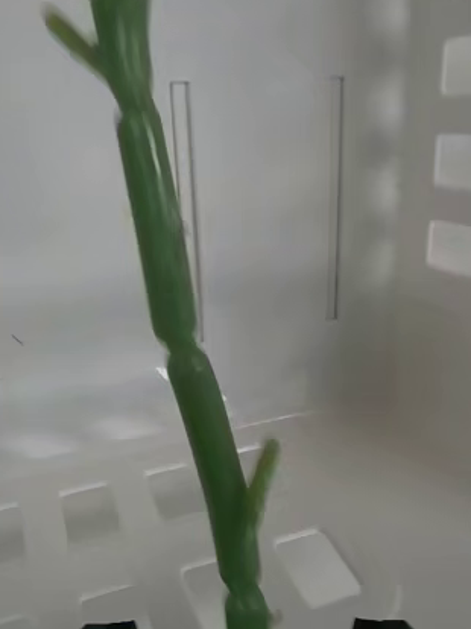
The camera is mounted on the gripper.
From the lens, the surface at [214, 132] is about 16.5cm away.
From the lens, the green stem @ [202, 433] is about 18.5cm away.
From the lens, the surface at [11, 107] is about 14.6cm away.
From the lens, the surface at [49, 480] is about 16.8cm away.
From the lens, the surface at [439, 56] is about 16.8cm away.
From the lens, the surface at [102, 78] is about 15.0cm away.
